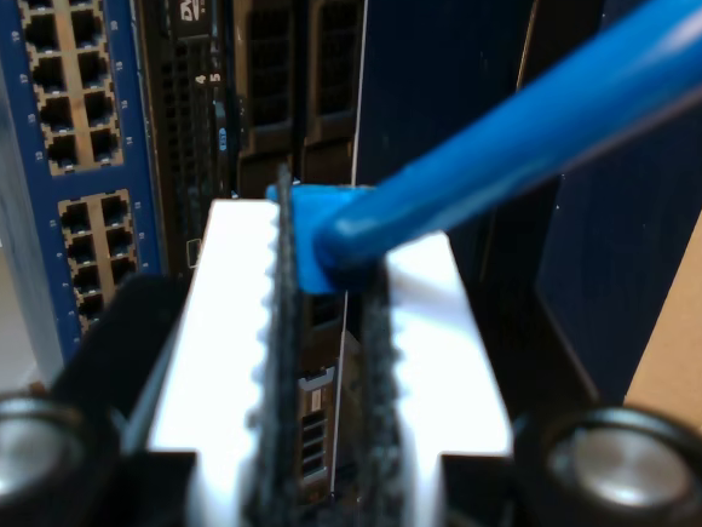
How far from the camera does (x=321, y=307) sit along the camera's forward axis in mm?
372

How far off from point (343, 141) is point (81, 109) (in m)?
0.104

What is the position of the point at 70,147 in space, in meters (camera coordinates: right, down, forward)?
(-0.102, -0.042, 0.269)

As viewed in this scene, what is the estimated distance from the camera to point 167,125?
27.5 cm

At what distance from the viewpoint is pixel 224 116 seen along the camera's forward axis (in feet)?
0.926

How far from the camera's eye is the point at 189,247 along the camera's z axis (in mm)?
311

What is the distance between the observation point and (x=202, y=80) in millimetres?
271

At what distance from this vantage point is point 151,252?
30.7 centimetres

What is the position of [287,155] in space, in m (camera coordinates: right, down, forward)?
(-0.026, -0.044, 0.303)

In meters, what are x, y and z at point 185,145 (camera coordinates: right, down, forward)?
(-0.064, -0.045, 0.283)

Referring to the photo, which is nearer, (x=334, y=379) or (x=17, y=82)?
(x=17, y=82)

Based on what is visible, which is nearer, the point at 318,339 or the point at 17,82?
the point at 17,82

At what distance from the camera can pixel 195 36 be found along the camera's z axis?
260mm

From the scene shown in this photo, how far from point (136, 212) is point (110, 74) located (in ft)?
0.187

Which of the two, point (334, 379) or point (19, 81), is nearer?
point (19, 81)

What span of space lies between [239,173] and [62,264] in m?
0.078

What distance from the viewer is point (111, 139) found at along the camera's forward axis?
0.275 meters

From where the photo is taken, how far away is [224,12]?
260 mm

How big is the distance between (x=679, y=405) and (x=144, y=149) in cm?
25.4

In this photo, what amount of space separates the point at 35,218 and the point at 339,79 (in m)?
0.128

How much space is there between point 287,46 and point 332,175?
64mm
